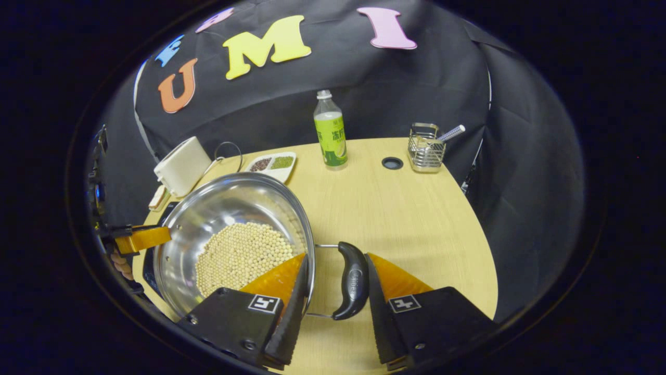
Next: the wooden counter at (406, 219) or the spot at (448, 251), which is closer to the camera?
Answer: The spot at (448, 251)
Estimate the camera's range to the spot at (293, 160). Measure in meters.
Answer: Roughly 0.461 meters
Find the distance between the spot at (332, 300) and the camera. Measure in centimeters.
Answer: Roughly 19.4 centimeters
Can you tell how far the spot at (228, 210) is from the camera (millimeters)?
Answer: Roughly 244 millimeters
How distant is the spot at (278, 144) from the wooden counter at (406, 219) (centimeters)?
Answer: Roughly 61.5 centimeters
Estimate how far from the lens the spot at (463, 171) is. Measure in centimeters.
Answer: Roughly 69.9 centimeters
